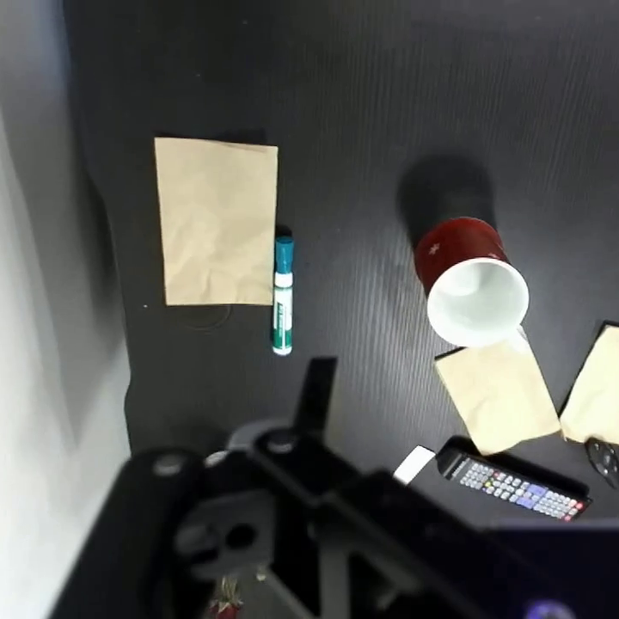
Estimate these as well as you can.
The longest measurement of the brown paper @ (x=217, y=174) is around 164 millimetres.
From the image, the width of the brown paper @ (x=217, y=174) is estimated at 106 millimetres.
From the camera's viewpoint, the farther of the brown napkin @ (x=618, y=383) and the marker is the brown napkin.
